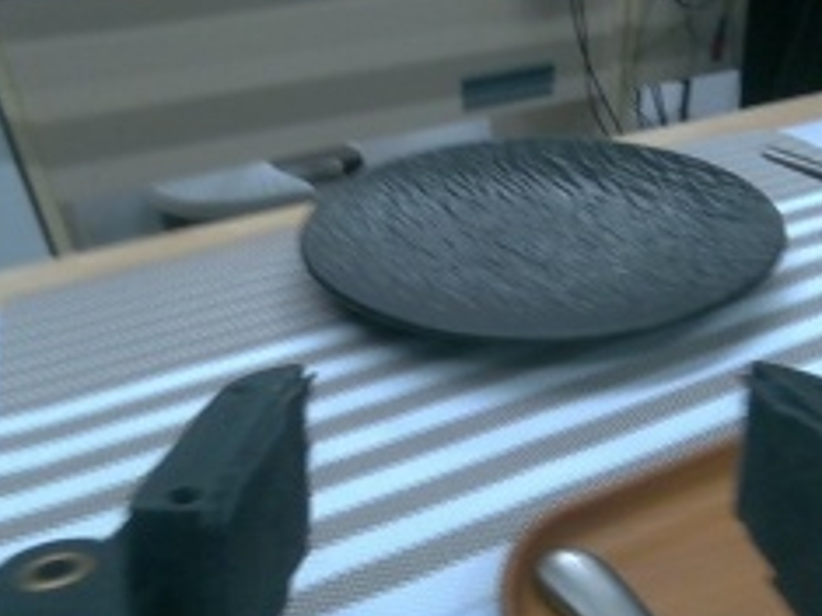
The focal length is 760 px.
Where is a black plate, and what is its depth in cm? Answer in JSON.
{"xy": [543, 239], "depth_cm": 34.6}
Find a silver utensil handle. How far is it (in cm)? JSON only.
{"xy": [596, 600], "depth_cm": 17.9}
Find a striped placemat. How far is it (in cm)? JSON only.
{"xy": [466, 435], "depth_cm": 24.6}
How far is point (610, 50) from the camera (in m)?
1.553
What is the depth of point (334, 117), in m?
1.397
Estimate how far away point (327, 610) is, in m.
0.191
